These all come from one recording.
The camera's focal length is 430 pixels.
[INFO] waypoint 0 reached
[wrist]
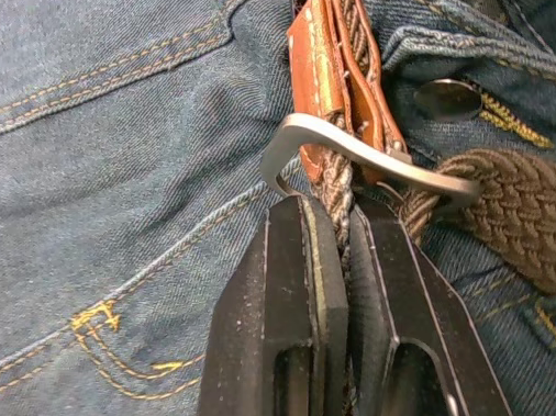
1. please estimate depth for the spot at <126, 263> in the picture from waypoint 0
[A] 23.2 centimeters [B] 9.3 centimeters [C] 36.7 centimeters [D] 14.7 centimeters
[D] 14.7 centimeters
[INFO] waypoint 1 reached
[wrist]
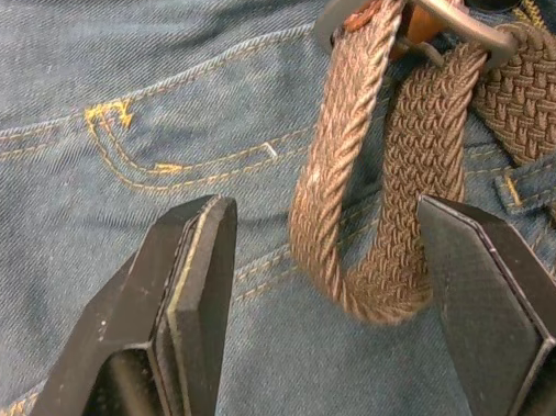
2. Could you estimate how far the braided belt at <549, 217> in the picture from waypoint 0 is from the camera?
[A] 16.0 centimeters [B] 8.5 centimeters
[B] 8.5 centimeters
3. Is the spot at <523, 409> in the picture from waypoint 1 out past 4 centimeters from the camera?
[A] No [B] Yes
[B] Yes
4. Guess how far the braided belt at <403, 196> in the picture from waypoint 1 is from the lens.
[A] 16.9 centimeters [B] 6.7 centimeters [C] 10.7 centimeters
[C] 10.7 centimeters
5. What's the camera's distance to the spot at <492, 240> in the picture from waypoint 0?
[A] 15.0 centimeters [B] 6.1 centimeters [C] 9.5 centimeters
[C] 9.5 centimeters
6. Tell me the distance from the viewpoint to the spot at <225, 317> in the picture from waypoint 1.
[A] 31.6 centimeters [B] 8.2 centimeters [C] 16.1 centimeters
[B] 8.2 centimeters
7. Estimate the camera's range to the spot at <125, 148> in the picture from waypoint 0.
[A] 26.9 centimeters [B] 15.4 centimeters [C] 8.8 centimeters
[B] 15.4 centimeters
